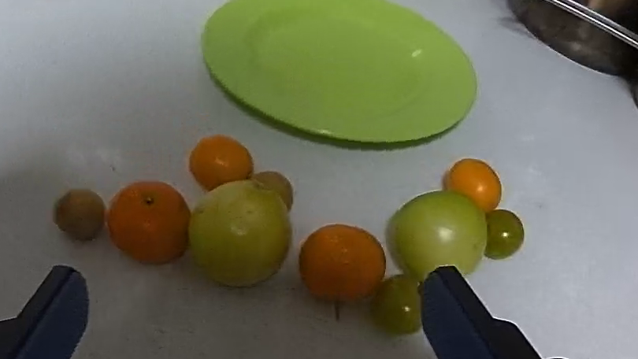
The location of the green plate at <332, 63>: how do I move the large yellow-green fruit at <240, 226> there, using the camera's left/right, up/down and forward/back? Measure in m. A rough figure will do. Count right and up and forward as positive. (0.07, 0.10, 0.18)
Is the large yellow-green fruit at <240, 226> too wide to fit in the gripper, which opens to 0.03 meters? Yep.
